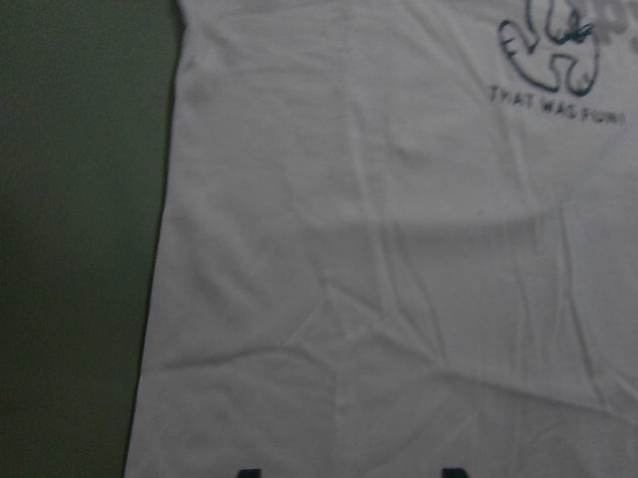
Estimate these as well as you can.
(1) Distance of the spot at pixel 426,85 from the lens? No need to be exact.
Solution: 292 mm.
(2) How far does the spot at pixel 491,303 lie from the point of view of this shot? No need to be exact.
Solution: 290 mm.
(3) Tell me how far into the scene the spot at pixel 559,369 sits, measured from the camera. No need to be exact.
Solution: 298 mm.
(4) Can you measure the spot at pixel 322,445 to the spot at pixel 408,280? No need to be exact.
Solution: 105 mm.
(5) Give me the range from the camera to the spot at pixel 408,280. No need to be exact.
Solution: 277 mm.
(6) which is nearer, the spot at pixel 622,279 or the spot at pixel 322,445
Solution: The spot at pixel 322,445.
